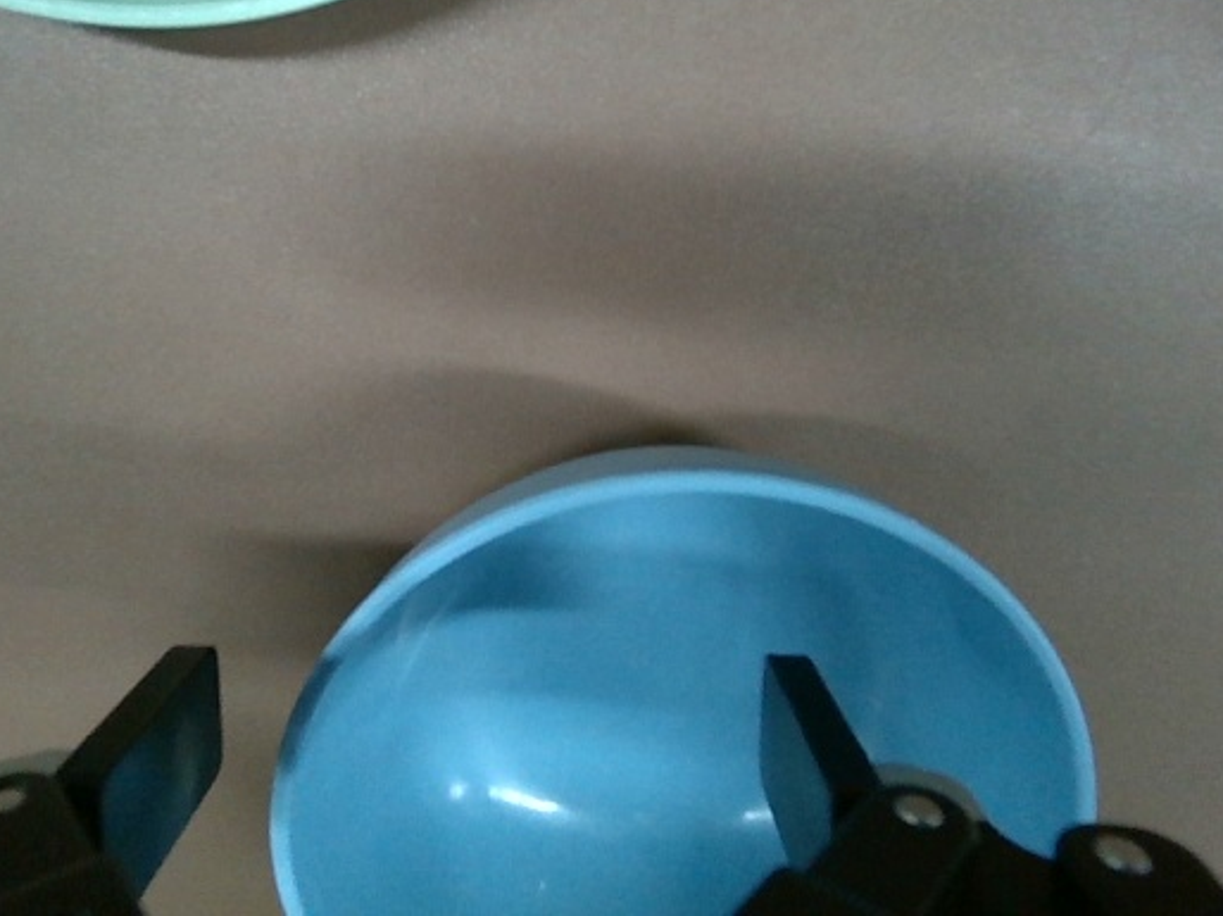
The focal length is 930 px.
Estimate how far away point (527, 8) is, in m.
0.169
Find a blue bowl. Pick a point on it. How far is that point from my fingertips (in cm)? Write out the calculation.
Where the fingertips would meet: at (492, 703), depth ≈ 16.4 cm
Blue bowl: at (524, 736), depth ≈ 19.9 cm
Forward = object depth - fingertip depth = 19.9 - 16.4 = 3.5 cm
Right of the fingertips ≈ 0.5 cm
Down from the fingertips ≈ 2.0 cm
Total distance = √(forward² + right² + down²) = √(3.5² + 0.5² + 2.0²) = 4.1 cm
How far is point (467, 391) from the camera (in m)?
0.188
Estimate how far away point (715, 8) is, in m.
0.169
